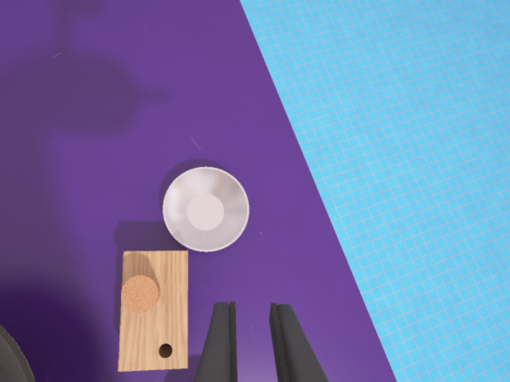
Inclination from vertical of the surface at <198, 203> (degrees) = 90
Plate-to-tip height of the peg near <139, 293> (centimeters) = 3.1
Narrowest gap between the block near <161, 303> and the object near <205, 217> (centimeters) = 0.4
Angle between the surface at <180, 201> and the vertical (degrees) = 49
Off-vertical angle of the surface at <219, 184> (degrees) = 48
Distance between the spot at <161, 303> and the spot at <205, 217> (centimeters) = 11.0
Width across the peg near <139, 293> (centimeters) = 3.0
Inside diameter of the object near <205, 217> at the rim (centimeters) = 8.8
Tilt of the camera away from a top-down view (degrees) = 17
